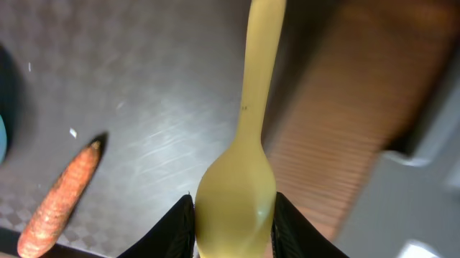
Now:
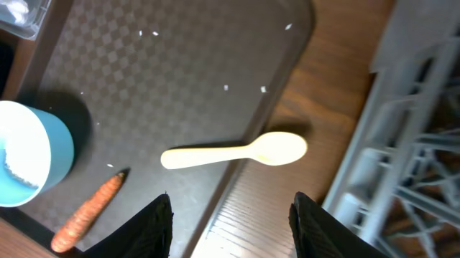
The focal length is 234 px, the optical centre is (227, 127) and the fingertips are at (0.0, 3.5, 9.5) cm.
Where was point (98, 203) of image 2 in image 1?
[72, 191]
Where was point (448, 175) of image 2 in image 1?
out of view
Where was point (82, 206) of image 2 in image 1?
[47, 198]
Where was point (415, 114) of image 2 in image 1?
out of view
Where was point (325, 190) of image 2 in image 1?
[408, 128]
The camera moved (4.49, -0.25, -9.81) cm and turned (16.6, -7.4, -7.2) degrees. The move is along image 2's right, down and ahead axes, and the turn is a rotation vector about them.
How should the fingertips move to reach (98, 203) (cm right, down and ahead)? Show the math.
Match in image 1: (72, 191)
Lens distortion: small
Without the rotation = (72, 191) rotated by (-16.6, 7.4, 7.2) degrees = (87, 243)
Disparity in y = 243 - 203 = 40 px
Pixels from centre = 243 - 127 = 116 px
Depth = (focal length * move down - pixels from centre * move ahead) / disparity = (234 * (-0.25) - 116 * (-9.81)) / 40 = (-58.5 - (-1137.96)) / 40 = 1079.46 / 40 = 27.0 cm
Right of the camera ~ -15.0 cm
Down from the camera ~ 8.9 cm
Offset = (right, down, depth) - fingertips = (-15.0, 8.9, 27.0) - (0.0, 3.5, 9.5) = (-15.0, 5.4, 17.5) cm
Between the fingers? no
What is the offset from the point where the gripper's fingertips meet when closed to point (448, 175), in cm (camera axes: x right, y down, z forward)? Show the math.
Match in image 1: out of view, so can't triangulate
Depth by eye ~ 21.1 cm
Right of the camera ~ 20.1 cm
Down from the camera ~ 4.3 cm
Offset = (right, down, depth) - fingertips = (20.1, 4.3, 21.1) - (0.0, 3.5, 9.5) = (20.1, 0.8, 11.6) cm
Between the fingers? no
